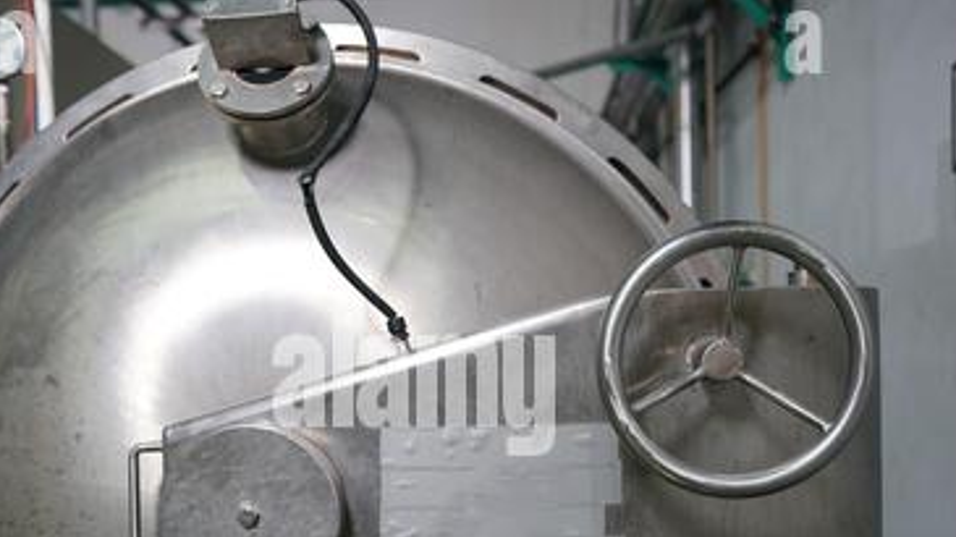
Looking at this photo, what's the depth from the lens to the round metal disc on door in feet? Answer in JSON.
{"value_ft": 4.8}
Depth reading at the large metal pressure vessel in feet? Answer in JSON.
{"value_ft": 5.3}
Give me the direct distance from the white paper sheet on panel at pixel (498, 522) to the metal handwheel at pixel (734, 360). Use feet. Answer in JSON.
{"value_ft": 1.3}
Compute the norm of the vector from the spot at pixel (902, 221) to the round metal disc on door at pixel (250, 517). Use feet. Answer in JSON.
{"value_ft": 5.8}
